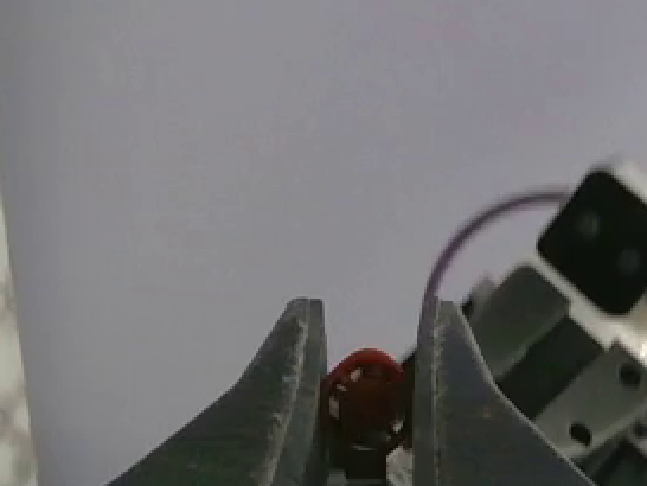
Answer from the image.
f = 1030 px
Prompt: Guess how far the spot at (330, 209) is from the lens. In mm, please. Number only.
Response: 871

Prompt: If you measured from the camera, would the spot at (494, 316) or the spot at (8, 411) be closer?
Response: spot at (494, 316)

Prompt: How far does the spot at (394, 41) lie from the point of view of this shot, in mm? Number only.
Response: 871

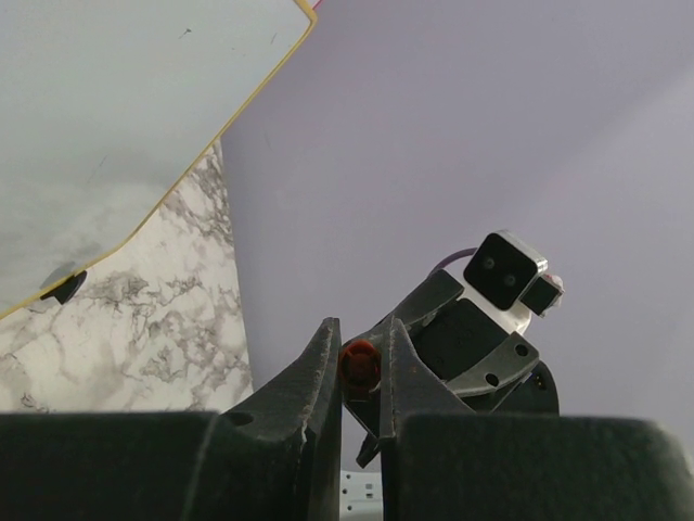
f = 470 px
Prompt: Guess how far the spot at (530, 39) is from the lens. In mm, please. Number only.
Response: 823

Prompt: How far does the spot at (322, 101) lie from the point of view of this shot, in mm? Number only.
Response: 874

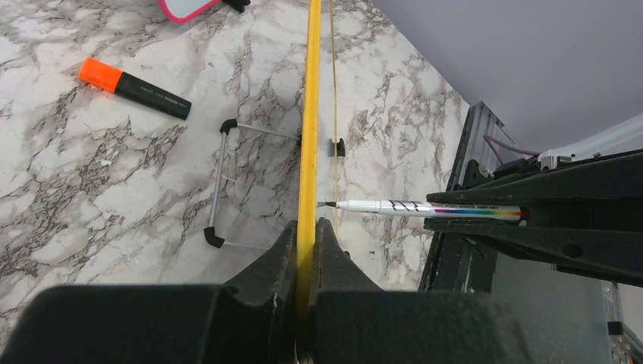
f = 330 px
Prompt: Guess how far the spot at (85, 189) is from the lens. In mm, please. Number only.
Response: 297

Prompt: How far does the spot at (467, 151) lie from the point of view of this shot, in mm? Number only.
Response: 686

